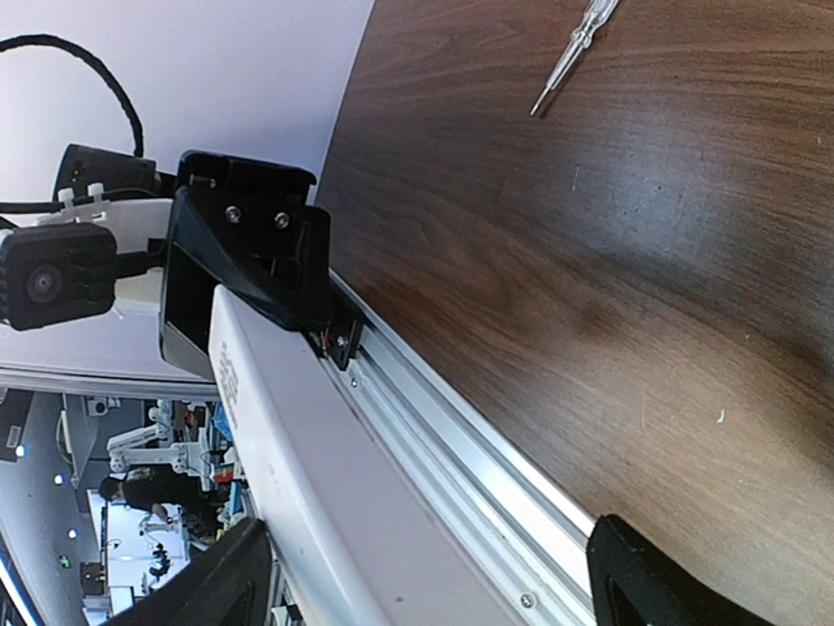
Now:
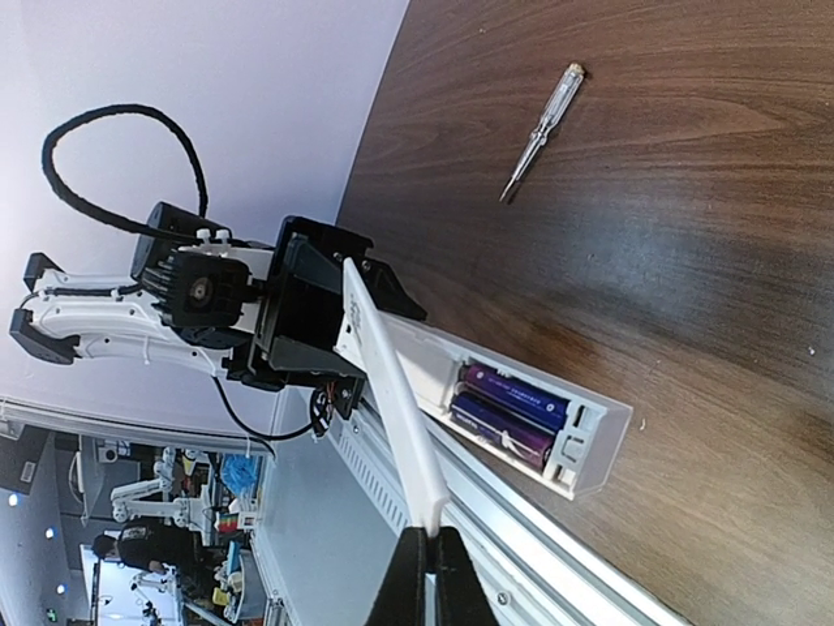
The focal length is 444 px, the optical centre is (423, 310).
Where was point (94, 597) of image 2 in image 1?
[103, 542]
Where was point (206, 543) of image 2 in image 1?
[206, 488]
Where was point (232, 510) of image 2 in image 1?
[227, 460]
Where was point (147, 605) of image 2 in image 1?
[158, 548]
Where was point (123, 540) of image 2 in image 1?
[127, 481]
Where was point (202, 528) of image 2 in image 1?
[201, 473]
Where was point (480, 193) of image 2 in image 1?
[503, 105]
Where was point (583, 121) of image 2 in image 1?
[640, 21]
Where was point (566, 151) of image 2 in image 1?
[618, 56]
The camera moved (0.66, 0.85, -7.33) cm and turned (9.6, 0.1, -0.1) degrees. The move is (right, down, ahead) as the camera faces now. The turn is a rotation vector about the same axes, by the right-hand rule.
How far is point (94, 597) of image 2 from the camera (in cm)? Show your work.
Match in image 1: (103, 542)
Lens distortion: too large to triangulate
Estimated depth ≈ 244.8 cm
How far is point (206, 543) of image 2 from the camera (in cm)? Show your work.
Match in image 1: (206, 488)
Lens distortion: too large to triangulate
Estimated depth ≈ 117.3 cm
